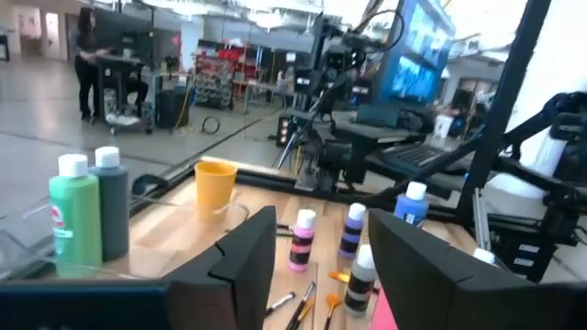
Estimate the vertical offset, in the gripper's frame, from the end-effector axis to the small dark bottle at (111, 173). Down 3.4 inches.
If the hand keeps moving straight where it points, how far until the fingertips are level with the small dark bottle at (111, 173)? 10.7 inches.
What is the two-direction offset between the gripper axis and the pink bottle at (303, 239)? Left 0.0 inches and down 8.3 inches.
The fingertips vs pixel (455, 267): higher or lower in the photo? Higher.
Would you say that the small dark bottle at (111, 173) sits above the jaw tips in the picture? Yes.
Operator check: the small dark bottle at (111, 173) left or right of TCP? Left.
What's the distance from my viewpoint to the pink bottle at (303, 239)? 18.5 inches.
